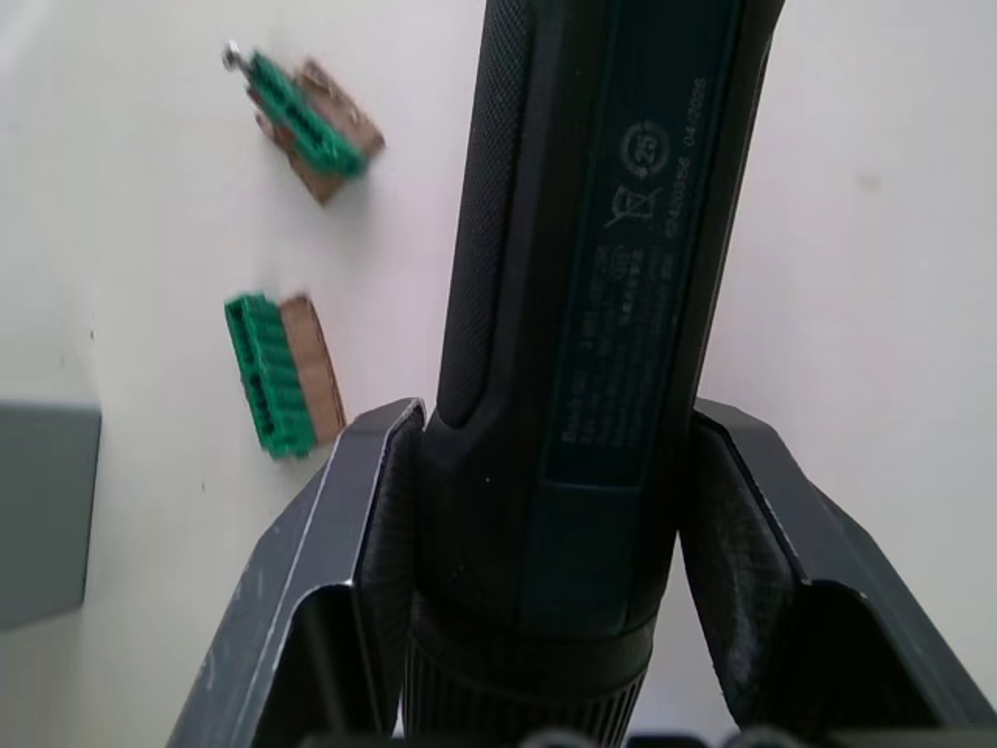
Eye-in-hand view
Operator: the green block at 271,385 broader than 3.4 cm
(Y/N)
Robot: N
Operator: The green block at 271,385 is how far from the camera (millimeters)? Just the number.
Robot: 168
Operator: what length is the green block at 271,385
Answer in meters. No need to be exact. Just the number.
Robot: 0.05
